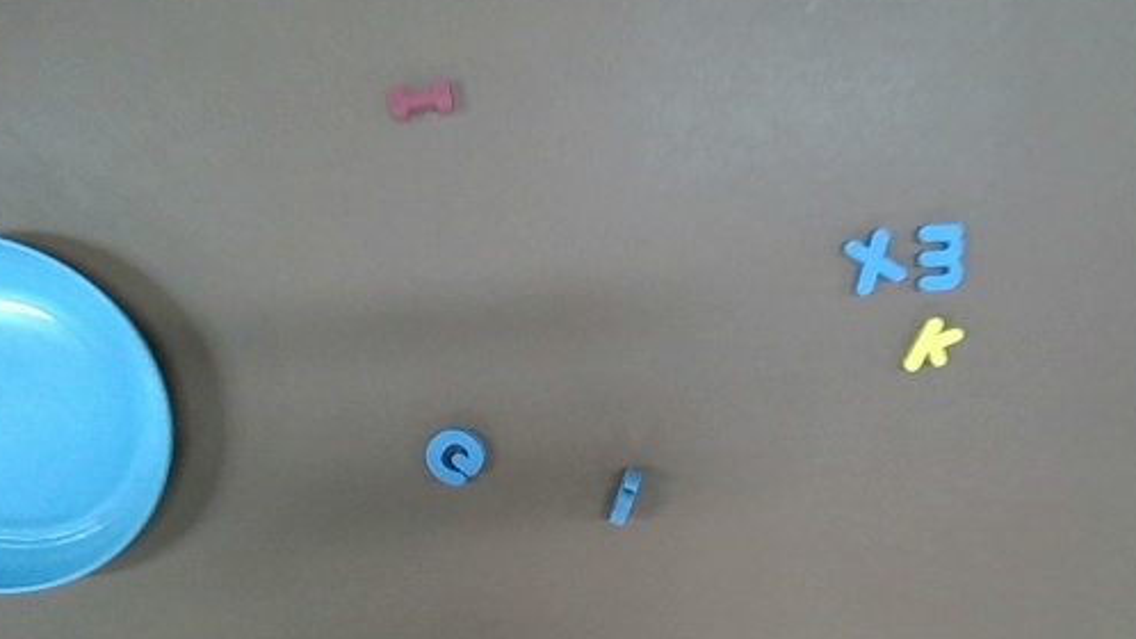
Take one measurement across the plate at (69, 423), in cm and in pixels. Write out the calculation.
True size ≈ 17.2 cm
Edge pixels: (69, 268), (69, 580)
Apparent size = 580 − 268 = 312 px
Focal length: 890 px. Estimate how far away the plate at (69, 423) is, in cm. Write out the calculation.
Depth = focal length × true size / apparent size = 890 × 17.2 / 312 = 49.1 cm
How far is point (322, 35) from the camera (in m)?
0.456
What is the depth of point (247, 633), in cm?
52.1
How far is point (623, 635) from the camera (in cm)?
53.2
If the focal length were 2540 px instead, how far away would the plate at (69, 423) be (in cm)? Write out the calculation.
Depth = focal length × true size / apparent size = 2540 × 17.2 / 312 = 140.0 cm
